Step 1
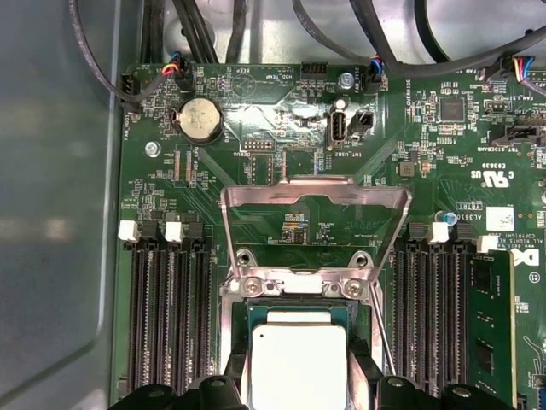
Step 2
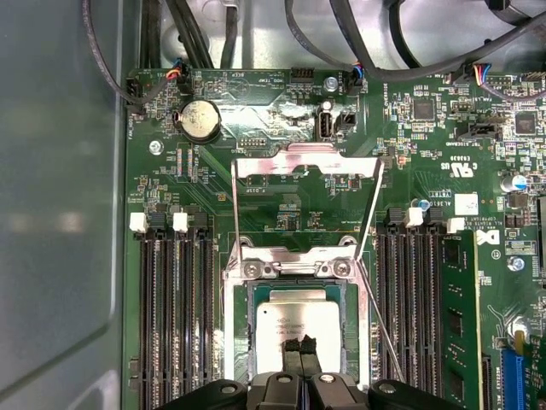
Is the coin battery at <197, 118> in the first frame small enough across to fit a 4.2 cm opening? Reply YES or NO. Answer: YES
